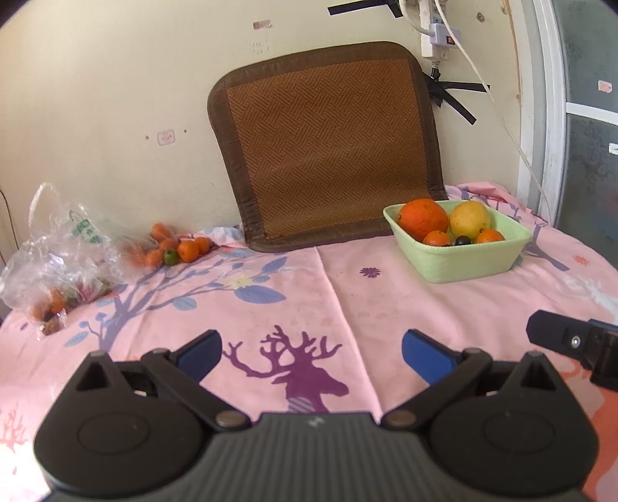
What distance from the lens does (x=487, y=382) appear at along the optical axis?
3.04 inches

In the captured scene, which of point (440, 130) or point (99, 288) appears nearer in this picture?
point (99, 288)

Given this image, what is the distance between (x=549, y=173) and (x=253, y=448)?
689mm

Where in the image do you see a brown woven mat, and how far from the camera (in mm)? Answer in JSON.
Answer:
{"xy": [328, 151], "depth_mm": 464}

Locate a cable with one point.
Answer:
[434,34]

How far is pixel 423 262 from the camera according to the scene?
305 millimetres

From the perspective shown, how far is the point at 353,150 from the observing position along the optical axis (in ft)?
1.524

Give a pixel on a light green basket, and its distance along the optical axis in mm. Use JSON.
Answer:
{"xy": [467, 265], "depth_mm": 291}

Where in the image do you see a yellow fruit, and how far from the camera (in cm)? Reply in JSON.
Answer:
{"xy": [469, 217], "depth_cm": 34.8}

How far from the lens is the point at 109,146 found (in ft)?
1.329

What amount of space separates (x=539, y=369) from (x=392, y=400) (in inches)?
5.30

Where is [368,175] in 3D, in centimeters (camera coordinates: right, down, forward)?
(9.5, -15.9, 49.0)

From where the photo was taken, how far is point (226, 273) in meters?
0.395

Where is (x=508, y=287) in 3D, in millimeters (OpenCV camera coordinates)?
(224, 27, 280)

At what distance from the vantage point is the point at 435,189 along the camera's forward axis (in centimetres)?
51.3

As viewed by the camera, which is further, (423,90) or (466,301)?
(423,90)

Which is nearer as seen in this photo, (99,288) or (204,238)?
(99,288)

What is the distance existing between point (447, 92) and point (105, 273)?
27.43 inches

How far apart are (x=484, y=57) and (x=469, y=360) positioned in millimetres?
641

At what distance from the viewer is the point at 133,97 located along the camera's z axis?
374mm

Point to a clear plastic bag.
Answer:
[58,263]

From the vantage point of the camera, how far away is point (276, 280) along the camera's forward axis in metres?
0.360
